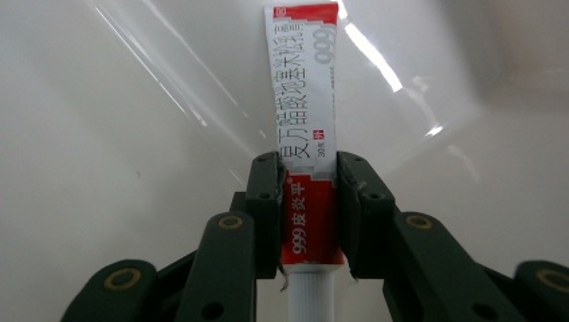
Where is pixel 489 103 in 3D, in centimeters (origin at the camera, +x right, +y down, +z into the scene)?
(11.0, -3.0, 15.5)

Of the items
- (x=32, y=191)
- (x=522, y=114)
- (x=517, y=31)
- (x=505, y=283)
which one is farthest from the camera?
(x=32, y=191)

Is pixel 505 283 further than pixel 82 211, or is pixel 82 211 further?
pixel 82 211

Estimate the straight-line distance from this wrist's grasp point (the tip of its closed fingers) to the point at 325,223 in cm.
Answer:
2.0

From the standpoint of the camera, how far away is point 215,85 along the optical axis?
0.15m

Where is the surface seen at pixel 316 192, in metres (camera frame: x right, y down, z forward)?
(0.011, 0.011, 0.101)

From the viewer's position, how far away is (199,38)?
14.7 cm

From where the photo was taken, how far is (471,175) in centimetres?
16.9

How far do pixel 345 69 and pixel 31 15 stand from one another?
0.521 ft

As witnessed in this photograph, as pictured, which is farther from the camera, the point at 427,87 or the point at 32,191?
the point at 32,191

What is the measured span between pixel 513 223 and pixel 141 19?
0.23 meters

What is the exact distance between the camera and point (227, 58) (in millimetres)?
150

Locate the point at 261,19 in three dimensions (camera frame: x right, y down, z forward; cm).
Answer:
(-1.1, -6.9, 14.3)

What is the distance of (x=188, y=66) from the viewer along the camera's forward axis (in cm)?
15.1

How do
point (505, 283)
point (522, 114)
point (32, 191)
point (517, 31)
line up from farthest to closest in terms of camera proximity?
point (32, 191), point (522, 114), point (517, 31), point (505, 283)

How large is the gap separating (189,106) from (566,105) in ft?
0.66

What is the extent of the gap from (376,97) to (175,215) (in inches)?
5.38

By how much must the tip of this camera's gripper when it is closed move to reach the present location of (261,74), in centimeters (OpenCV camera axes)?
(-2.1, -5.1, 3.9)

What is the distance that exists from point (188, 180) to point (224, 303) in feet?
0.43

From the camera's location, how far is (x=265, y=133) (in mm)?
161

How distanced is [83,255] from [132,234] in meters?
0.04

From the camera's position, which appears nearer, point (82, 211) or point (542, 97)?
point (542, 97)

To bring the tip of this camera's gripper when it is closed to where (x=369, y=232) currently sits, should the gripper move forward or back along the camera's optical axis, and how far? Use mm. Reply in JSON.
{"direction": "back", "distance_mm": 35}

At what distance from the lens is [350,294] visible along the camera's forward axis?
0.643ft

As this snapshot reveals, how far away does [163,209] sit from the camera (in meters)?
0.18

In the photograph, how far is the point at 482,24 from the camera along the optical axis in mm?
139

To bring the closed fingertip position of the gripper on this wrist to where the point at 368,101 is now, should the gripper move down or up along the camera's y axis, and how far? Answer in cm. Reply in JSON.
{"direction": "up", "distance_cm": 3.8}
